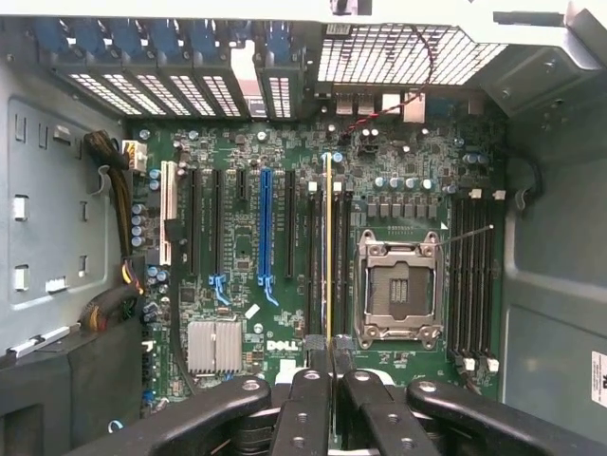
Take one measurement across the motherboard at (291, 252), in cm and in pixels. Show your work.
True size ≈ 30.9 cm
Opposite edges: (145, 257), (501, 247)
Size in the image = √((501 - 145)² + (257 - 247)²) = 356 px
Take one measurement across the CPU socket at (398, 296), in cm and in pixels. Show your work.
True size ≈ 8.3 cm
Opposite edges: (398, 339), (399, 242)
Size in the image = √((399 - 398)² + (339 - 242)²) = 97 px
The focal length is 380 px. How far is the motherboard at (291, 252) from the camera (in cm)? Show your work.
Distance = focal length · true size / size in the image = 380 · 30.9 / 356 = 33.0 cm
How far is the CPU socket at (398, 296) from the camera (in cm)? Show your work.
Distance = focal length · true size / size in the image = 380 · 8.3 / 97 = 32.5 cm
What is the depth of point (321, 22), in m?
0.17
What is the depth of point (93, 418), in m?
0.23
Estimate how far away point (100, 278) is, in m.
0.28
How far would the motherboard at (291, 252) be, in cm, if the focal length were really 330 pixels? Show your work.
Distance = focal length · true size / size in the image = 330 · 30.9 / 356 = 28.6 cm
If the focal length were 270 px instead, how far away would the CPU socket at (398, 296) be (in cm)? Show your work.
Distance = focal length · true size / size in the image = 270 · 8.3 / 97 = 23.1 cm
